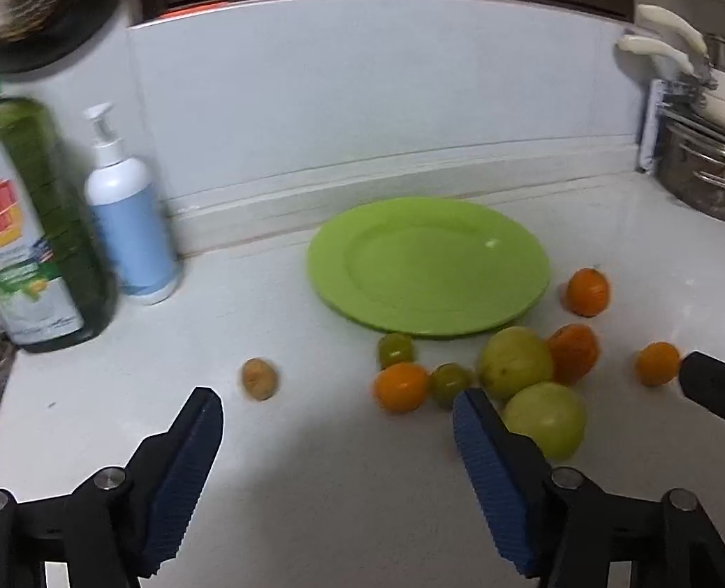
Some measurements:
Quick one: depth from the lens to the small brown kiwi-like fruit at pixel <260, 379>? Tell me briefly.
Close to 272 millimeters.
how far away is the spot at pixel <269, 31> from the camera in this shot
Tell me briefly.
Roughly 350 millimeters from the viewpoint.
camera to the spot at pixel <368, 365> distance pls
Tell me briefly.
307 millimeters, roughly.
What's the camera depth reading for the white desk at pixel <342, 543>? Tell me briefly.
About 202 millimeters from the camera.
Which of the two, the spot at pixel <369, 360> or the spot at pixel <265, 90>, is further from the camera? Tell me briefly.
That's the spot at pixel <265, 90>.
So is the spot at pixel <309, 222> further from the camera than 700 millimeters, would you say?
No.
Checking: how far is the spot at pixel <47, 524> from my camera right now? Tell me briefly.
Around 58 millimeters.
